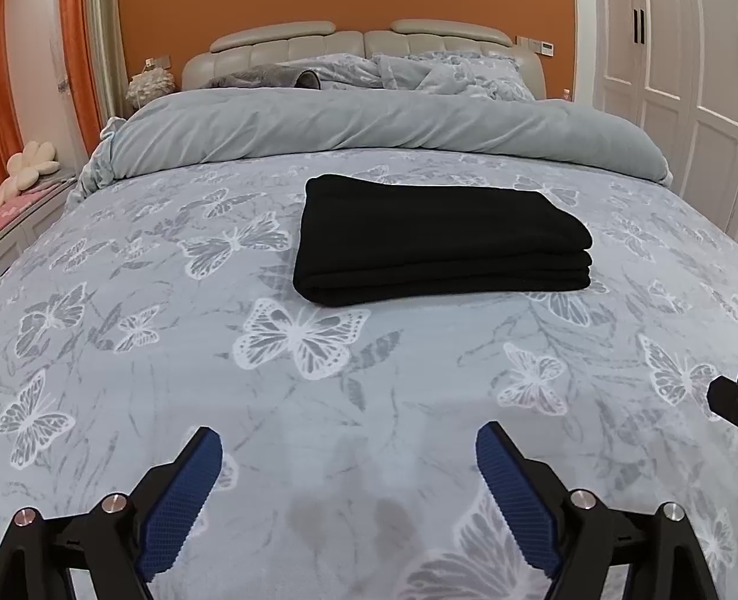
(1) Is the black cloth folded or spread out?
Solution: Folded
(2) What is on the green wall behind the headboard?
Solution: The wall behind the headboard is orange, not green, and a small white panel is mounted on it to the right.
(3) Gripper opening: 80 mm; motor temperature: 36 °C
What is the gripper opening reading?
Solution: The gripper opening reads 80 mm.
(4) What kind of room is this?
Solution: It is a bedroom, with a large bed filling most of the view.
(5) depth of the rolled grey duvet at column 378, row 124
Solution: ~0.803 meters
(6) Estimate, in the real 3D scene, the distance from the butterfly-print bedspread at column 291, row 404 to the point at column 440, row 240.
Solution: ~0.204 meters
